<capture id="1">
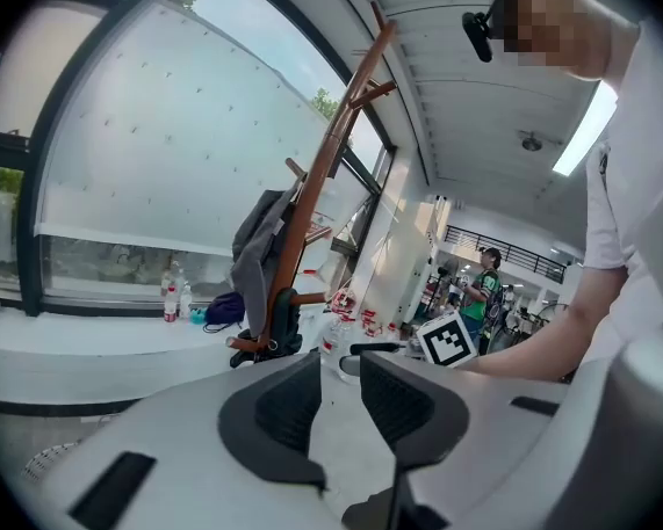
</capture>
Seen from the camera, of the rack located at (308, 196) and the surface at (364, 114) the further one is the surface at (364, 114).
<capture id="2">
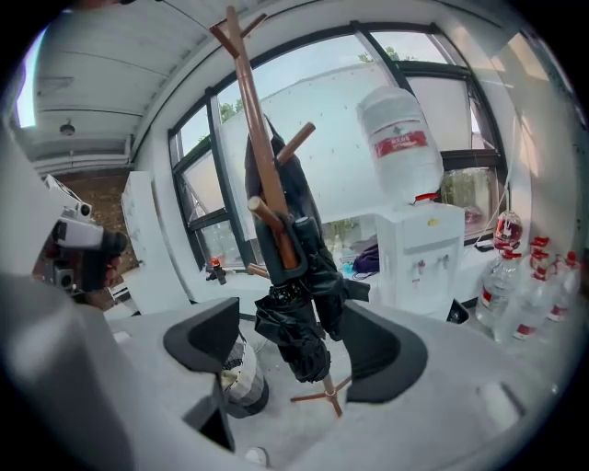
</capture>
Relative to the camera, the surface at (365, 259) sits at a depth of 90.9 cm.
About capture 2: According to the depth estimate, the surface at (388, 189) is 47.1 cm from the camera.
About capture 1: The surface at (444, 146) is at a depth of 191.4 cm.
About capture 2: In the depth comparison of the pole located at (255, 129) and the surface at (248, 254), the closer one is the pole located at (255, 129).
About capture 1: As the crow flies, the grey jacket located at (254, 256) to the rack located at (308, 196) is 13.3 cm.
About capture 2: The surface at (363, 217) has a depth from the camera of 108.5 cm.
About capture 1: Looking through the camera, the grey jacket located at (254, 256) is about 26.3 cm away.
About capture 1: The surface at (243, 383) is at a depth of 6.7 cm.
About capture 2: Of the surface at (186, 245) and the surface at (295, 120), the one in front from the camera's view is the surface at (295, 120).
